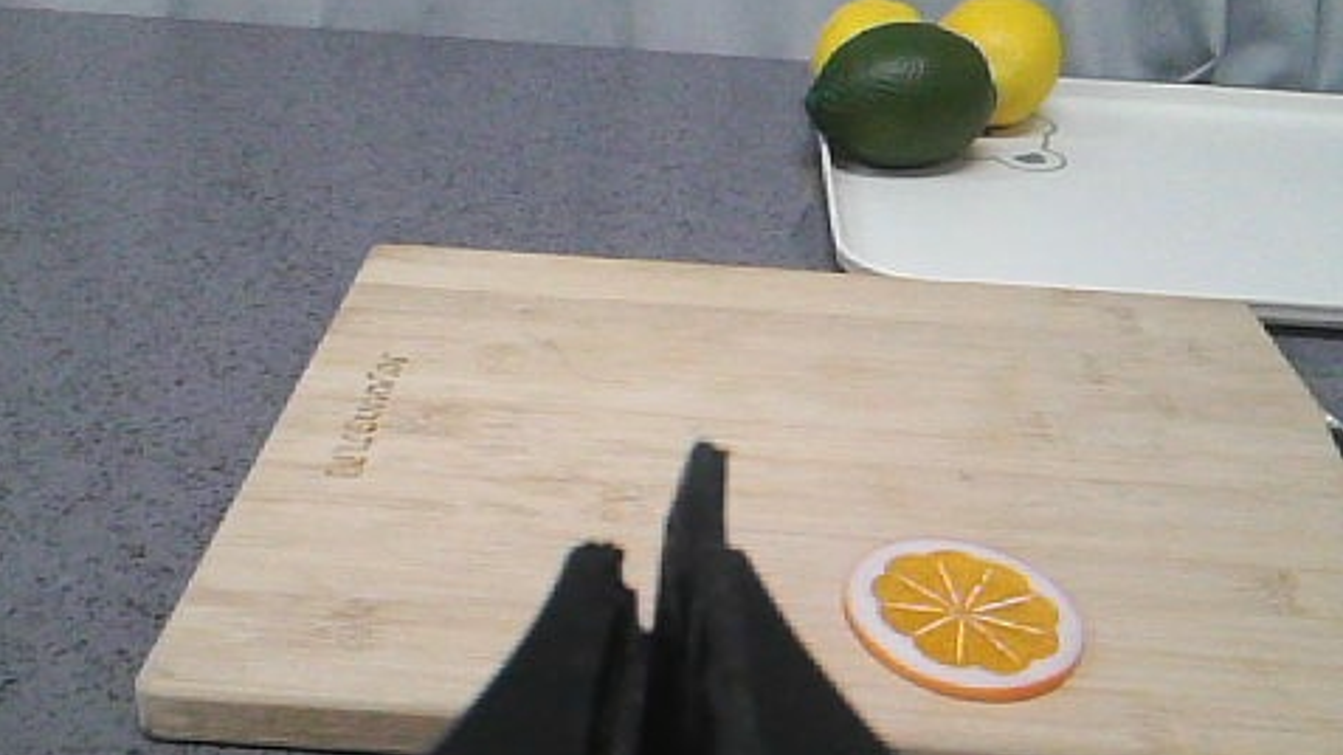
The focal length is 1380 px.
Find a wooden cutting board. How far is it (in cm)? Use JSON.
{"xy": [496, 409], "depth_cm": 42.5}
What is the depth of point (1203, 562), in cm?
37.7
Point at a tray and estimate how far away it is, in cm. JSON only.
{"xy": [1319, 209], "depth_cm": 63.6}
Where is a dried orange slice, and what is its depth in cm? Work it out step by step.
Pixel: (947, 612)
Edges: (848, 581), (1078, 658)
Apparent size = sqrt((1078 - 848)**2 + (658 - 581)**2) = 243 px
Actual size ~ 5.8 cm
Depth = focal length * actual size / apparent size = 1380 * 5.8 / 243 = 32.9 cm
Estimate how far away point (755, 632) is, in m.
0.100
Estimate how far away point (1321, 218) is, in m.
0.629
